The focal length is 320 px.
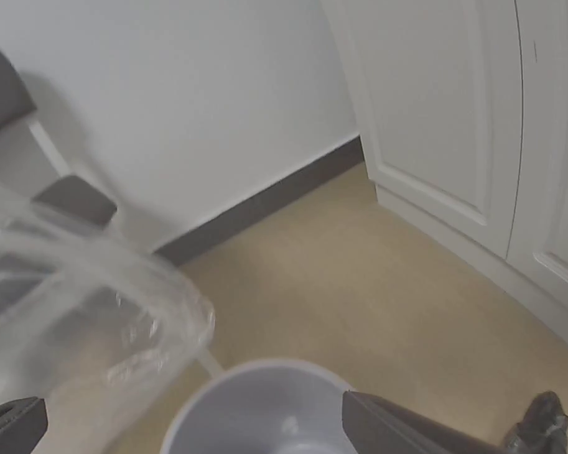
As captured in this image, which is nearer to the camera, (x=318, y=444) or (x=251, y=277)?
(x=318, y=444)

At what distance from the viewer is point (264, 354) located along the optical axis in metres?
0.637

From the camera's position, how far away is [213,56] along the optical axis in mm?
735

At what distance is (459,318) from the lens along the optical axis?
22.95 inches

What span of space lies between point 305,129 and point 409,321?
0.593 m

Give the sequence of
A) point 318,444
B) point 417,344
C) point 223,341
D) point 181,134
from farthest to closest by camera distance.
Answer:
point 181,134, point 223,341, point 417,344, point 318,444

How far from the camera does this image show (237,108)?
824mm

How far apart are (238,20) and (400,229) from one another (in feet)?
2.119

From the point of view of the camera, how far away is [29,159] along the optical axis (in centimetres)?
61.5

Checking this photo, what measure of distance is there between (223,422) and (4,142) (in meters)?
0.776

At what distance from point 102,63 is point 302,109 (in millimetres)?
548

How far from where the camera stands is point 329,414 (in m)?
0.365

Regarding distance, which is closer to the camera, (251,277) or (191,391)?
(191,391)

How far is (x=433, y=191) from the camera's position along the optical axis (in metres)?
0.648

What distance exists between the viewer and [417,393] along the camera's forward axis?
0.500m

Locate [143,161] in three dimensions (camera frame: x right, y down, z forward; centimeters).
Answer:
(-35.4, -17.4, 76.5)

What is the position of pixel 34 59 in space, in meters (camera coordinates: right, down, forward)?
(-0.535, -0.399, 0.533)

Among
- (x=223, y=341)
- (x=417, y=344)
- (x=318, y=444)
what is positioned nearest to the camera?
(x=318, y=444)

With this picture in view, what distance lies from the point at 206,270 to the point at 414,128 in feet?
2.077

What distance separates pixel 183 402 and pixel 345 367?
33.0cm

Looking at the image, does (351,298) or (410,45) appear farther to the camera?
(351,298)

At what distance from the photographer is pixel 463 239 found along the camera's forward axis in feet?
2.115

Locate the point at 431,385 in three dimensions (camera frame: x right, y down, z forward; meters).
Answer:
(0.258, 0.254, 0.504)
